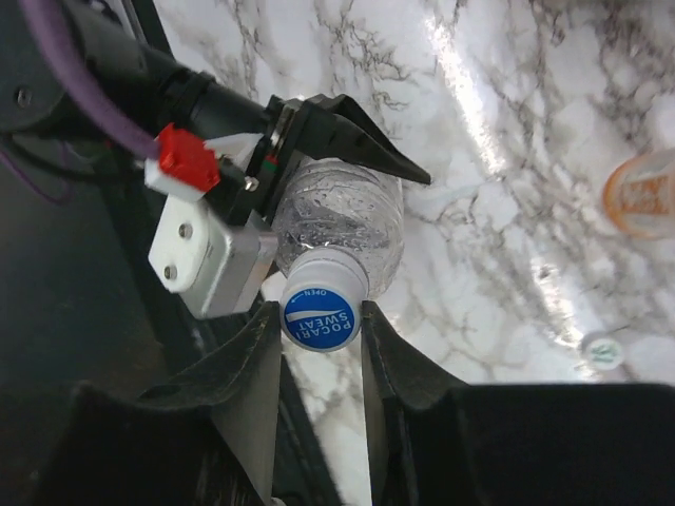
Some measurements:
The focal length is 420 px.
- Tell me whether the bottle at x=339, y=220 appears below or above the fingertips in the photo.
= above
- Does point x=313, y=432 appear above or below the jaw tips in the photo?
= below
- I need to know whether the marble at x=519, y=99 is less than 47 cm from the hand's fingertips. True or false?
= true
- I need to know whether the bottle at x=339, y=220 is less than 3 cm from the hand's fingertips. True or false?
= false
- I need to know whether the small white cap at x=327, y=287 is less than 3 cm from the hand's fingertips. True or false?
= true
